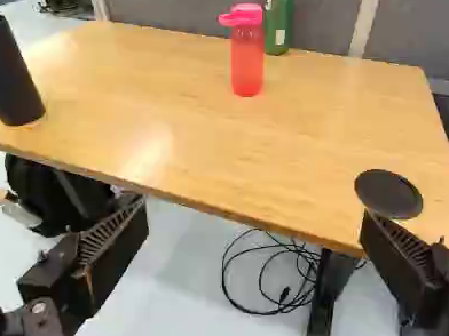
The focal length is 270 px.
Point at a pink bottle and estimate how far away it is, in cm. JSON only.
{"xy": [244, 18], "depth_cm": 49.5}
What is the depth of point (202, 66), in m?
0.697
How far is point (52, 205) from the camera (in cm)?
97.7
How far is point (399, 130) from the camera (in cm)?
52.3
